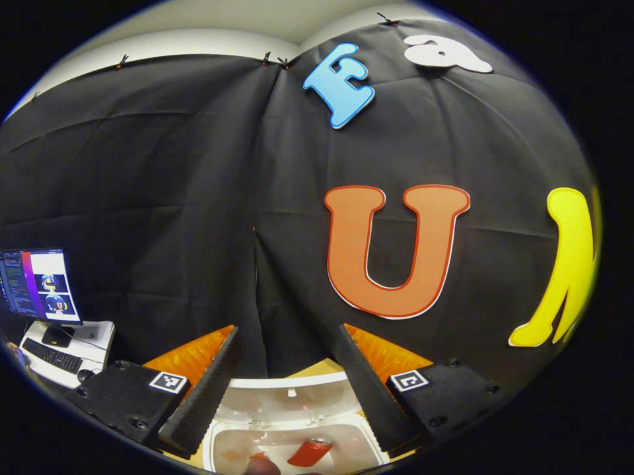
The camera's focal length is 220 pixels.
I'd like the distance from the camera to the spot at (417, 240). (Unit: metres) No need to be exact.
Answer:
Close to 0.33 metres.
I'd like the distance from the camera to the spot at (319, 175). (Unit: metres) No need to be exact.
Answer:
Close to 0.48 metres.
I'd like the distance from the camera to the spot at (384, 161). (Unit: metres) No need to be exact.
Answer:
Close to 0.38 metres.
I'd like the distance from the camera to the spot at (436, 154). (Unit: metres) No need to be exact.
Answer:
Close to 0.30 metres.
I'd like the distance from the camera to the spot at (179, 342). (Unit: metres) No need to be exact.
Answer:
Close to 0.55 metres.
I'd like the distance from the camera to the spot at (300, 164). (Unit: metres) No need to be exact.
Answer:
Close to 0.51 metres.
